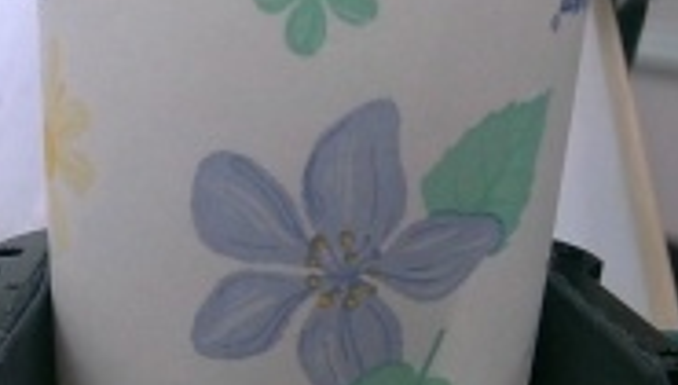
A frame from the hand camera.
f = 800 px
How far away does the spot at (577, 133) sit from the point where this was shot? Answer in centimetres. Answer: approx. 26 cm
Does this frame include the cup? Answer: yes
